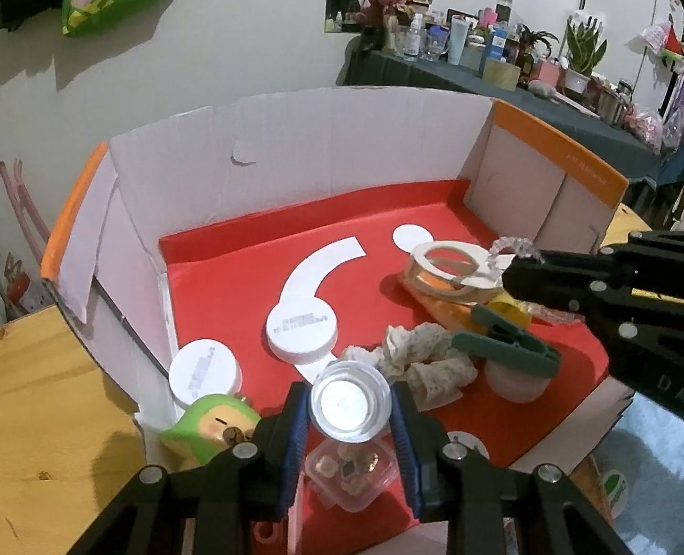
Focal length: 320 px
> How far is pixel (582, 126) located from the box seen at (348, 139)?
About 72.6 cm.
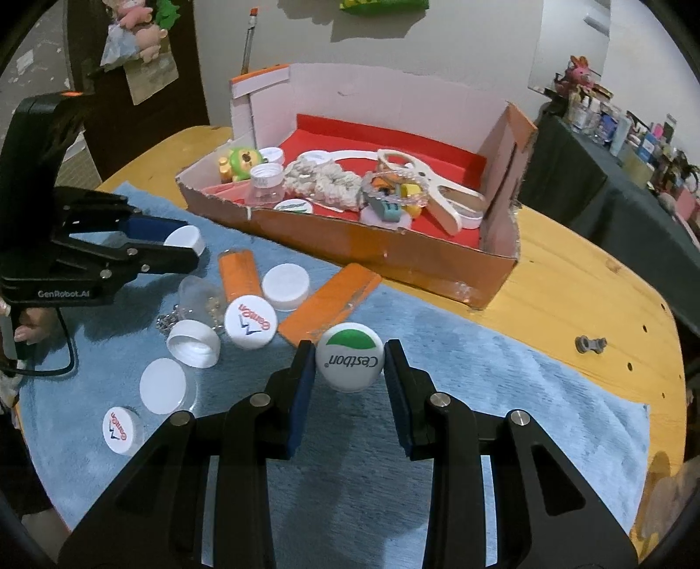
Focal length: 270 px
> How far is the white cap seen at (285, 287) located from the red-logo cap seen at (250, 322)?
About 3.3 cm.
